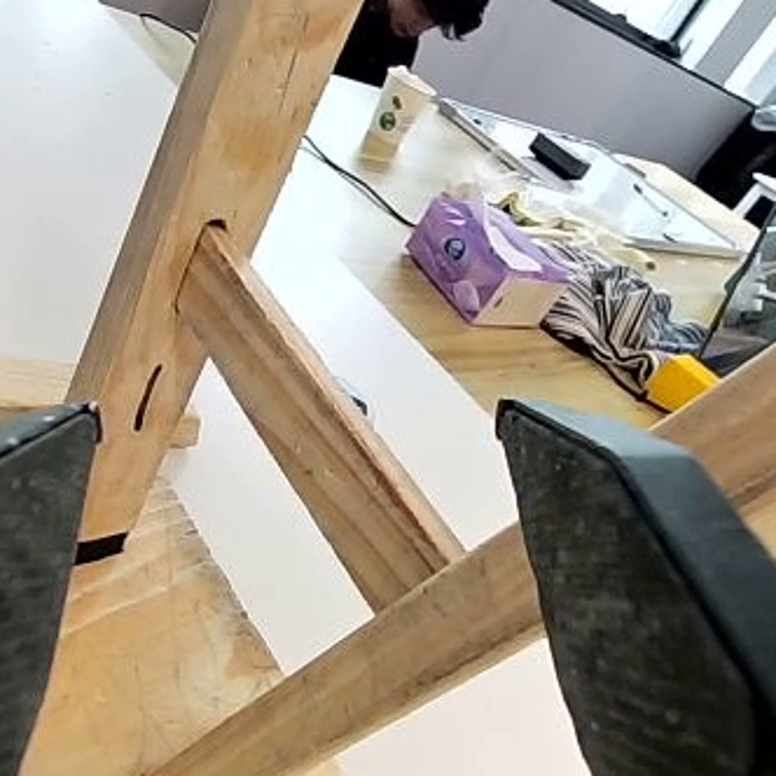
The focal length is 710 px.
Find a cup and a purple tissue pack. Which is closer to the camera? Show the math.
Cup: at (384, 141), depth ≈ 96.4 cm
Purple tissue pack: at (499, 276), depth ≈ 60.6 cm
Depths: 60.6 < 96.4
Closer: purple tissue pack
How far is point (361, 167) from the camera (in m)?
0.85
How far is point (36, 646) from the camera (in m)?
0.08
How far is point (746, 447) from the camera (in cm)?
9.6
